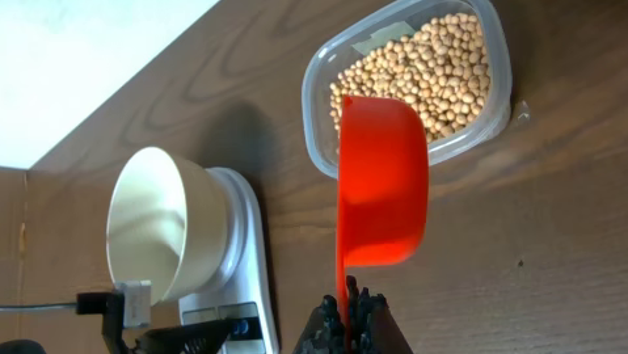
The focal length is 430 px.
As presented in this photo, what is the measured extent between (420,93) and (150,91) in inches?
20.82

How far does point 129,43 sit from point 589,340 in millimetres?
682

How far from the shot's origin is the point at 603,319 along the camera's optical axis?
0.252 m

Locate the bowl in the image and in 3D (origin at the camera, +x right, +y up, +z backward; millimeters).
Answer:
(154, 234), at (-191, -69, -521)

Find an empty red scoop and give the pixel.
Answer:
(380, 180)

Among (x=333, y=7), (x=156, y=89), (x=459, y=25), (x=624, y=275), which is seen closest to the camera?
(x=624, y=275)

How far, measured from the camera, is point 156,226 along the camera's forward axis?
0.522 metres

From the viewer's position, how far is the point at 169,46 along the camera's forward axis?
0.673 m

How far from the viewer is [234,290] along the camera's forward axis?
1.519 ft

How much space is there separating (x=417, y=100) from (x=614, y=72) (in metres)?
0.127

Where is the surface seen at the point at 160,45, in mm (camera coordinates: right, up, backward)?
(-236, 204, -674)

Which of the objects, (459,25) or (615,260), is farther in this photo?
(459,25)

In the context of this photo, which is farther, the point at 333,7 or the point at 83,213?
the point at 83,213

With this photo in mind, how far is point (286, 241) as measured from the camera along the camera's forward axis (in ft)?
1.473

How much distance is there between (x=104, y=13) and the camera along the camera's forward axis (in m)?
0.596

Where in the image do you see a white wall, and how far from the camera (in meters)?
(41, 29), 0.613 meters

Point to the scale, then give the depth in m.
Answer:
(241, 294), 0.455 m

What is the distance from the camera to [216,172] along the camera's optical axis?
1.620ft

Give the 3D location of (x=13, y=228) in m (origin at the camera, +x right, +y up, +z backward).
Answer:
(-0.715, -0.124, -1.048)

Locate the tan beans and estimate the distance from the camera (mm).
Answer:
(421, 68), 298 mm

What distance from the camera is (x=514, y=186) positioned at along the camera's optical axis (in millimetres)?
299
